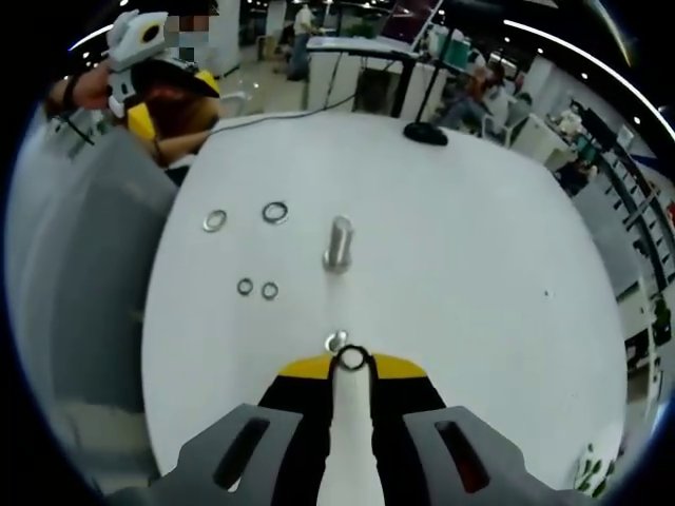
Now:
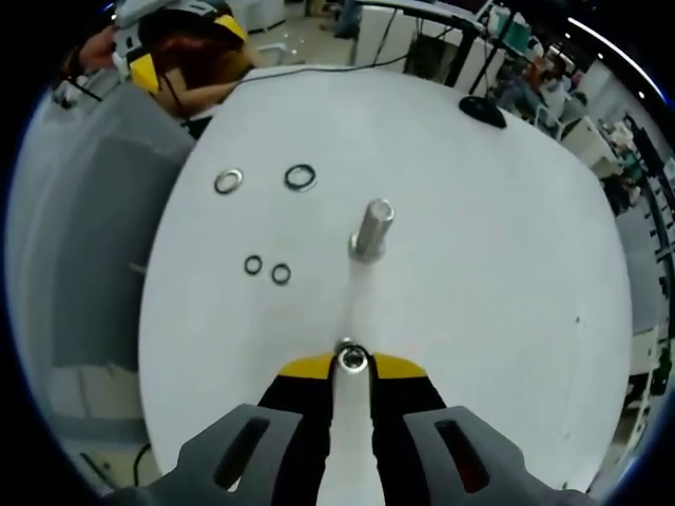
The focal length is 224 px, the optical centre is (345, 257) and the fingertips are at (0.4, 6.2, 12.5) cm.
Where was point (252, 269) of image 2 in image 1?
[244, 290]
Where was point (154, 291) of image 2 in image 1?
[154, 315]
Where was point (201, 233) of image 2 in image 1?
[195, 265]
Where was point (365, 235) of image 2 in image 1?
[334, 249]
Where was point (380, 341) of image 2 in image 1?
[368, 341]
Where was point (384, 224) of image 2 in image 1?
[347, 235]
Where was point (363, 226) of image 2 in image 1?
[332, 242]
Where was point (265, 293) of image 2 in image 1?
[256, 308]
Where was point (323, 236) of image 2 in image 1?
[300, 257]
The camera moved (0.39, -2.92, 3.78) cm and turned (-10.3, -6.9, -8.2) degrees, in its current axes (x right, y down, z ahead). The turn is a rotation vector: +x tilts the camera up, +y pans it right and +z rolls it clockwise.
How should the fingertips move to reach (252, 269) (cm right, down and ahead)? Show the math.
In image 1: (244, 290)
Lens distortion: small
Without the rotation = (244, 290) rotated by (10.3, 6.9, 8.2) degrees = (275, 237)
Parallax in y = 237 - 269 = -32 px
Pixels from centre = 237 - 257 = -20 px
Depth = (focal length × move down - pixels from centre × move ahead) / parallax = (224 × (-2.92) - (-20) × 3.78) / (-32) = (-654.08 - (-75.6)) / (-32) = -578.48 / (-32) = 18.1 cm
Right of the camera ≈ -7.9 cm
Down from the camera ≈ 1.1 cm
Offset = (right, down, depth) - fingertips = (-7.9, 1.1, 18.1) - (0.4, 6.2, 12.5) = (-8.3, -5.1, 5.6) cm
Is that point where the fingertips would close? no
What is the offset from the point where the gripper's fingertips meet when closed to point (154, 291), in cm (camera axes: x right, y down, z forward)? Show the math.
In image 1: (154, 315)
Lens distortion: too large to triangulate
Estimated depth ≈ 17.1 cm
Right of the camera ≈ -20.2 cm
Down from the camera ≈ 3.6 cm
Offset = (right, down, depth) - fingertips = (-20.2, 3.6, 17.1) - (0.4, 6.2, 12.5) = (-20.6, -2.6, 4.6) cm
Is that point where the fingertips would close? no
